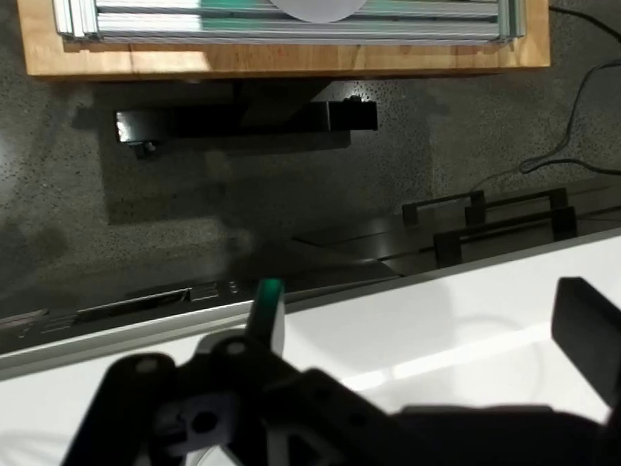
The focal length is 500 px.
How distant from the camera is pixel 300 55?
56.6 centimetres

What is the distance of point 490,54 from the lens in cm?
61.8

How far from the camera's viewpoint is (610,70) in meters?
1.632

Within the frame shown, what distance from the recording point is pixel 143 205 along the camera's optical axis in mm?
1303

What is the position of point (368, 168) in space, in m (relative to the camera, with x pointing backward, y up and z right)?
(-1.442, 0.185, 0.166)

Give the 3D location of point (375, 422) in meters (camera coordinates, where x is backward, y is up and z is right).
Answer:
(-0.084, -0.032, 0.011)

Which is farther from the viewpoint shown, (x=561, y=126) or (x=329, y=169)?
(x=561, y=126)

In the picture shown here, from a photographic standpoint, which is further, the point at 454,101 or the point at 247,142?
the point at 454,101

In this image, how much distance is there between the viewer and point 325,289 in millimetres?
551

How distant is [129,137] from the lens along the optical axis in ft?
3.849

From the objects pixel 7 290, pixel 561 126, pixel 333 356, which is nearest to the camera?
pixel 333 356

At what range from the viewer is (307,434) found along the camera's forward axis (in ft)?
0.279

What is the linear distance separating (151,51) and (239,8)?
10.2cm

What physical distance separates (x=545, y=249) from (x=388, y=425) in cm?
55.5

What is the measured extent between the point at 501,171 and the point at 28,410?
1.422 m

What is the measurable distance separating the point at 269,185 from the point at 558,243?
0.899 meters

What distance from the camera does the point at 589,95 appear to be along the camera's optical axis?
63.63 inches

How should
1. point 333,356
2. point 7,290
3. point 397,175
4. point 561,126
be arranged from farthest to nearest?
point 561,126
point 397,175
point 7,290
point 333,356

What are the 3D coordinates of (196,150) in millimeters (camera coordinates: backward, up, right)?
(-1328, 215, -297)

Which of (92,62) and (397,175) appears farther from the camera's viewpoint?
(397,175)

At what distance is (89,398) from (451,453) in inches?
18.82

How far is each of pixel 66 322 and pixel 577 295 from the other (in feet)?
1.781

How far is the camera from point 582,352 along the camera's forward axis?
141 millimetres
